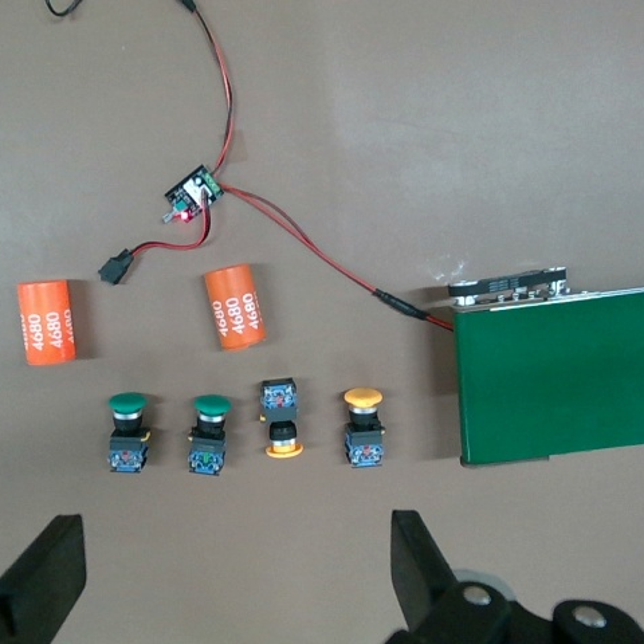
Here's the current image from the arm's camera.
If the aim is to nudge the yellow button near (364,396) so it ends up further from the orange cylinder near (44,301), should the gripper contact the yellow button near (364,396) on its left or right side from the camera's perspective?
left
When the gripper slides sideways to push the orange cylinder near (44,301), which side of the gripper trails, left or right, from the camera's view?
right
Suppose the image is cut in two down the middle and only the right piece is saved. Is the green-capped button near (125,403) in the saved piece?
no
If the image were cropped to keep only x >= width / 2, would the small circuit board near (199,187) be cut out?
yes
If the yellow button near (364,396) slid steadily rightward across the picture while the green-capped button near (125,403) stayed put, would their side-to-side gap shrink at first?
no
